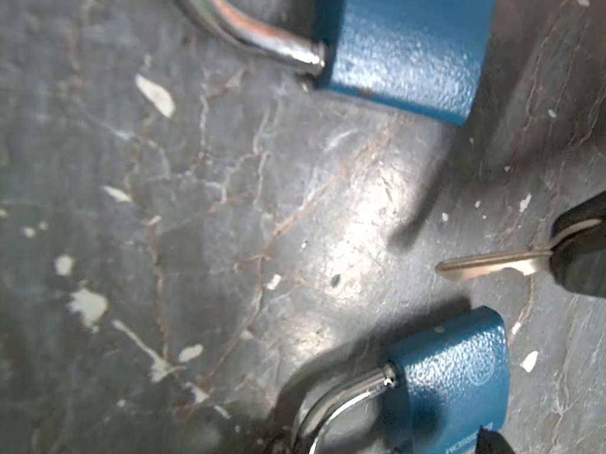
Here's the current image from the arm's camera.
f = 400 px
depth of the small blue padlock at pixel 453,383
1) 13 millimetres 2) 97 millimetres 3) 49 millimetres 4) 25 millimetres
2)
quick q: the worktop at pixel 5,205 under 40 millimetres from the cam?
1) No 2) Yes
1)
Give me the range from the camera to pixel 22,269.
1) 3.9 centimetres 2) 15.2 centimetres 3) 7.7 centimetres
3)
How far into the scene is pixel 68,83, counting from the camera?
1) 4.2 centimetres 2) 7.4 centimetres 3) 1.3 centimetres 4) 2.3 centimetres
2)
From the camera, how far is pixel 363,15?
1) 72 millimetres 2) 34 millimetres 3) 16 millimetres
1)
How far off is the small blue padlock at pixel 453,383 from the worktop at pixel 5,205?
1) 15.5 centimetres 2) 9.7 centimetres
2)
